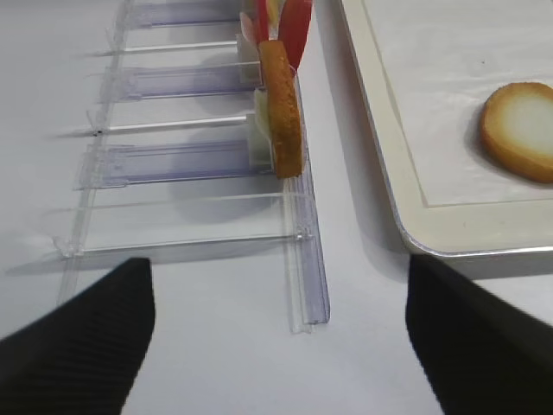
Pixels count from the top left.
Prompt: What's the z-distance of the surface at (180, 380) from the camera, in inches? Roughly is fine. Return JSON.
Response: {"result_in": 10}

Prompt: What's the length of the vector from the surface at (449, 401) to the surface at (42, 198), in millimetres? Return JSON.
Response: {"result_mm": 333}

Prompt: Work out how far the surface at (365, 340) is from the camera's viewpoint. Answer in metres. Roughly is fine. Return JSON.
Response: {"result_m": 0.27}

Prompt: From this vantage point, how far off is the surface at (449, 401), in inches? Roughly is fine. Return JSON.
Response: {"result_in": 4}

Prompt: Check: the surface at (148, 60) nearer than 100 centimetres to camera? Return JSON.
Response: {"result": true}

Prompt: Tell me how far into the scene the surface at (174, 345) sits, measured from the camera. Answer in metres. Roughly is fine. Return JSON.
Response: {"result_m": 0.27}

